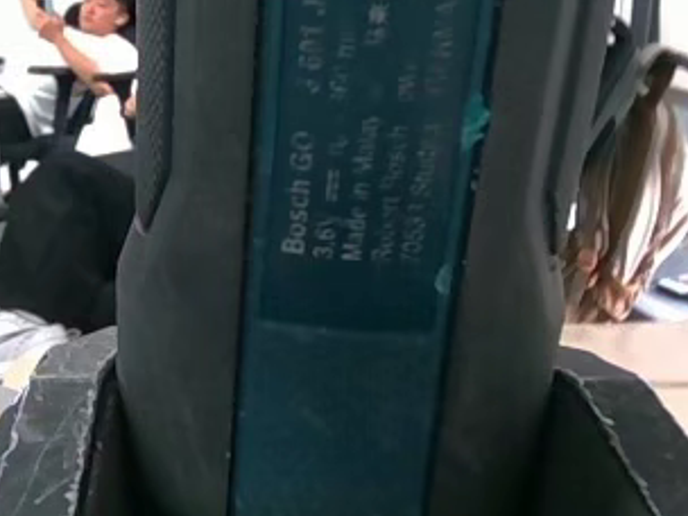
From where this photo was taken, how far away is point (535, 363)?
The depth is 72mm.
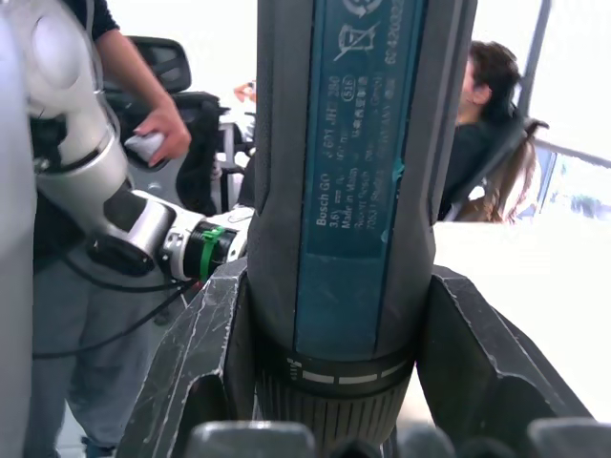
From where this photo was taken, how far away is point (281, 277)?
The depth is 68mm.
